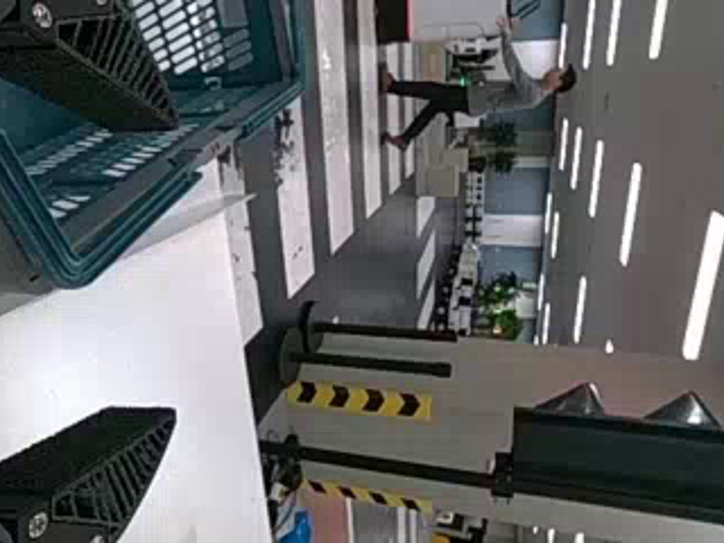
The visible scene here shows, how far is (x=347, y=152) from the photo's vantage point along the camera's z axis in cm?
356.6

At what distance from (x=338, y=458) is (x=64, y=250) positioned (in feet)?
5.746

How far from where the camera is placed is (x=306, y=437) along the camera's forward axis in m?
2.787

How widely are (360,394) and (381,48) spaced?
318.0cm

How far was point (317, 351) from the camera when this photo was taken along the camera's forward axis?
10.299ft

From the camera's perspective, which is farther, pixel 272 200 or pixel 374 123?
pixel 374 123

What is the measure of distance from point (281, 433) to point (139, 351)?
7.795 ft

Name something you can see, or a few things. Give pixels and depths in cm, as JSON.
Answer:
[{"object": "crate", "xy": [78, 265], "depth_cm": 19.1}]

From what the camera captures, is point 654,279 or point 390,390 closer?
point 390,390

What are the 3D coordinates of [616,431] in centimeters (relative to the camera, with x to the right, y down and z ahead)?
(84.5, 53.1, 162.6)

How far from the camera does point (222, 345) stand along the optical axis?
613 mm

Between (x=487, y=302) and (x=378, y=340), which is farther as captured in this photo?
(x=487, y=302)

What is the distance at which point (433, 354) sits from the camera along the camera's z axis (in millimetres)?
3020

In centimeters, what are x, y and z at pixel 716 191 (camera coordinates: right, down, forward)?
(270.2, -61.5, 372.4)

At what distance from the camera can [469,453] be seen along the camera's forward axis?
2.520 meters

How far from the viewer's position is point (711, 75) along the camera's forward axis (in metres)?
3.897

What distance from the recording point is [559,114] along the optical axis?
12621 millimetres

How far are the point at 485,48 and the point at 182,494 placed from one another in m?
9.740
